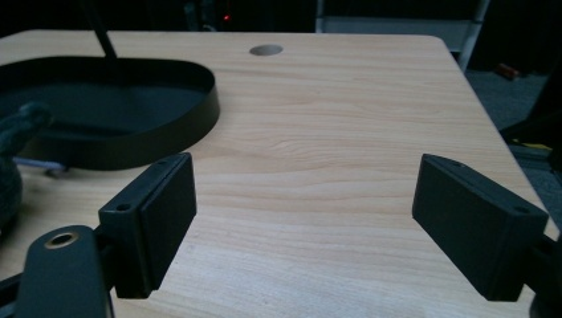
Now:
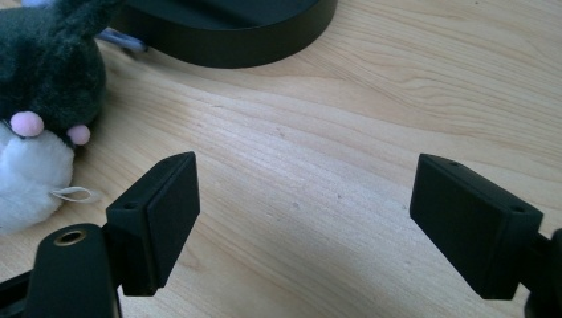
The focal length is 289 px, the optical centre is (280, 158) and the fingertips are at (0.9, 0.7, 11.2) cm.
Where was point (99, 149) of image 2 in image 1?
[8, 251]
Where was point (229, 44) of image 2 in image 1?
[132, 146]
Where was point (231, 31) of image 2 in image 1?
[130, 135]
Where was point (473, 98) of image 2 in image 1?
[326, 144]
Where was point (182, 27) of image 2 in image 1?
[91, 141]
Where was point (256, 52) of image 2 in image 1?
[156, 149]
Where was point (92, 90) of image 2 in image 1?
[2, 192]
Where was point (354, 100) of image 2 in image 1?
[236, 165]
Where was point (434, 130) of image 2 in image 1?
[299, 170]
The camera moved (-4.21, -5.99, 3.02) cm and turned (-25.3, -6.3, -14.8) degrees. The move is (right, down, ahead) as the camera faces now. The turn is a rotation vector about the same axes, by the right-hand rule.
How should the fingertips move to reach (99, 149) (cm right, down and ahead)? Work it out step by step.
In image 1: (8, 251)
Lens distortion: small
With the camera's turn undone = (8, 251) rotated by (25.3, 6.3, 14.8) degrees = (63, 56)
Shift in y = 56 - 149 = -93 px
Pixels from centre = 56 - 158 = -102 px
Depth = (focal length × move down - pixels from centre × move ahead) / shift = (289 × (-5.99) - (-102) × 3.02) / (-93) = (-1731.11 - (-308.04)) / (-93) = -1423.07 / (-93) = 15.3 cm
Right of the camera = (x - centre x) × depth / focal length = (99 - 280) × 15.3 / 289 = -9.6 cm
Down from the camera = (y - centre y) × depth / focal length = (149 - 158) × 15.3 / 289 = -0.5 cm
From the fingertips = (right, down, depth) - fingertips = (-9.6, -0.5, 15.3) - (0.9, 0.7, 11.2) = (-10.5, -1.2, 4.1) cm
Between the fingers? no
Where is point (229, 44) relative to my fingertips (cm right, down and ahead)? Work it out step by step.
In image 1: (132, 146)
Lens distortion: small
With the camera's turn undone = (132, 146) rotated by (25.3, 6.3, 14.8) degrees = (177, -28)
Shift in y = -28 - 44 = -72 px
Pixels from centre = -28 - 158 = -186 px
Depth = (focal length × move down - pixels from centre × move ahead) / shift = (289 × (-5.99) - (-186) × 3.02) / (-72) = (-1731.11 - (-561.72)) / (-72) = -1169.39 / (-72) = 16.2 cm
Right of the camera = (x - centre x) × depth / focal length = (229 - 280) × 16.2 / 289 = -2.9 cm
Down from the camera = (y - centre y) × depth / focal length = (44 - 158) × 16.2 / 289 = -6.4 cm
From the fingertips = (right, down, depth) - fingertips = (-2.9, -6.4, 16.2) - (0.9, 0.7, 11.2) = (-3.8, -7.1, 5.0) cm
Between the fingers? no
